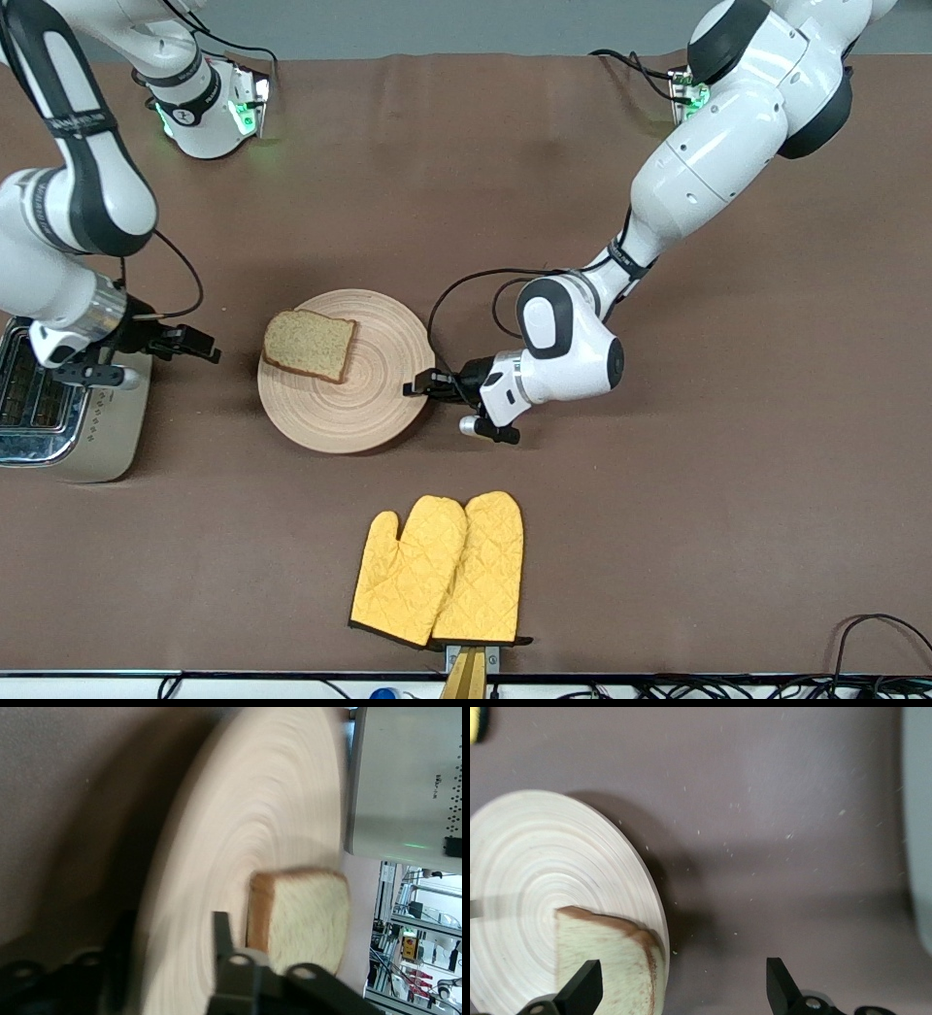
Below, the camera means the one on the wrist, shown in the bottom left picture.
You're trying to reach the plate @ (271,794). Move left or right? Answer in a sentence.
In this image, the plate @ (271,794) sits on the gripper's right.
Forward distance along the gripper's axis, fingertips to the plate @ (271,794)? Answer in a sentence.
In the pointing direction, the distance still to close between the jaws and the plate @ (271,794) is 3.9 inches.
Relative to the claw's center line in the wrist camera, how far up or down is the plate @ (271,794)? Answer in a sentence.
According to the wrist camera, the plate @ (271,794) sits relative to the claw's center line at 2.5 inches up.
